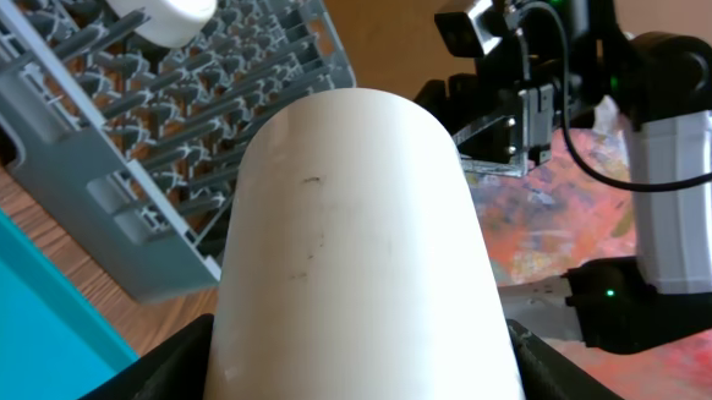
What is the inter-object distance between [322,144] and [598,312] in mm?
419

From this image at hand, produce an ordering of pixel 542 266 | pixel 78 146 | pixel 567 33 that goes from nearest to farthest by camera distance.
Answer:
pixel 78 146
pixel 567 33
pixel 542 266

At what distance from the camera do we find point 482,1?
282 mm

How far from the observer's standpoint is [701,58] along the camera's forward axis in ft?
0.992

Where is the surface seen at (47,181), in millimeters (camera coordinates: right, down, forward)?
(-233, -14, 298)

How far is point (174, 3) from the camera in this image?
14.13 inches

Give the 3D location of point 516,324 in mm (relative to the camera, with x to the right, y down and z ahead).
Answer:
(36, 28, 89)

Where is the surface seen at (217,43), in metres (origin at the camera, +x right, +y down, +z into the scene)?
(-0.177, -0.200, 0.503)

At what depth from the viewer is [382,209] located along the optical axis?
0.259 feet

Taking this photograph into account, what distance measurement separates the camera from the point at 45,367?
29.4 centimetres

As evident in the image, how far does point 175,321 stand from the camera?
1.327ft

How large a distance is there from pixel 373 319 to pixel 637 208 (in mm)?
396

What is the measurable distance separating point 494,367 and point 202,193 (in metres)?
0.422

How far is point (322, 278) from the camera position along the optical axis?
0.071 m

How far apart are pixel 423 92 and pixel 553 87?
107 mm

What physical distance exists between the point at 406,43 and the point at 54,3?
0.677m

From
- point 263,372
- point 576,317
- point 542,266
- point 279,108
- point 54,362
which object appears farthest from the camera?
point 542,266

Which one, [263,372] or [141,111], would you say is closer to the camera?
[263,372]

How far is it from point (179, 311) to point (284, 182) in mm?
382

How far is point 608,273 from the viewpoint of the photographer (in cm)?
41.3

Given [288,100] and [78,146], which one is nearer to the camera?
[78,146]

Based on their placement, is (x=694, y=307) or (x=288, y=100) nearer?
(x=694, y=307)

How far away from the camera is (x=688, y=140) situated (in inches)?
12.72
